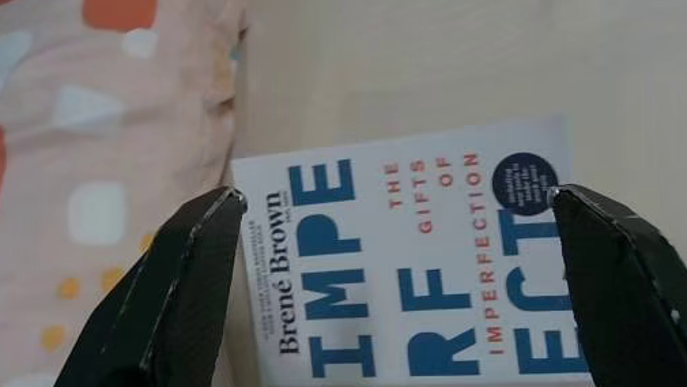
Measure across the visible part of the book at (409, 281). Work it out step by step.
Real size ≈ 14.5 cm
Edges: (399, 139), (418, 386)
Apparent size = sqrt((418 - 399)^2 + (386 - 139)^2) = 248 px
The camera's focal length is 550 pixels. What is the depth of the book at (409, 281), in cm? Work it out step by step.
Distance from the camera = focal length * real size / apparent size = 550 * 14.5 / 248 = 32.2 cm
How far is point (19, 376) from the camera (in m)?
0.284
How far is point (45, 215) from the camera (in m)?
0.318
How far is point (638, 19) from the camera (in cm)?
39.9
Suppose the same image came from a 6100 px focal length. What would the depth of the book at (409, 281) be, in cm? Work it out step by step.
Distance from the camera = focal length * real size / apparent size = 6100 * 14.5 / 248 = 356.7 cm
